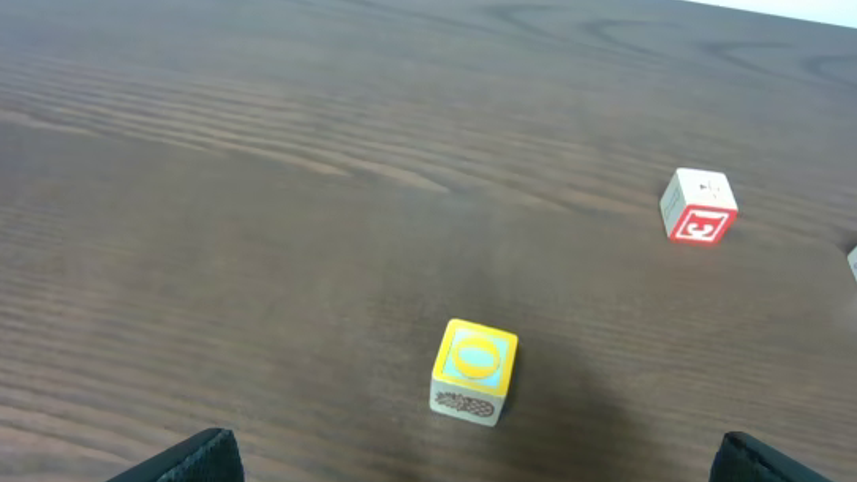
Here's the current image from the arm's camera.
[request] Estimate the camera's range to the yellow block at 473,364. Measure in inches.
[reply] The range from the camera to the yellow block at 473,364 is 8.0 inches.
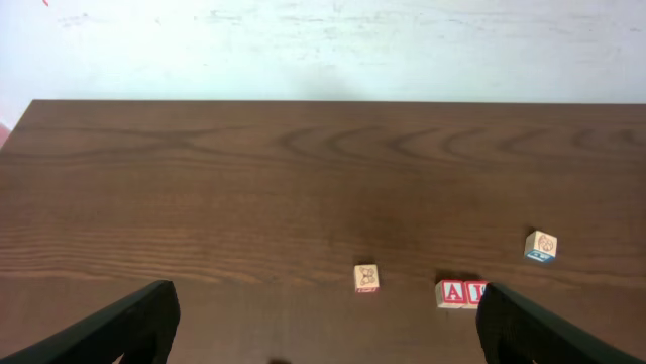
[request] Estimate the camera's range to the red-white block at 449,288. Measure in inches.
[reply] The range from the camera to the red-white block at 449,288 is 16.9 inches.
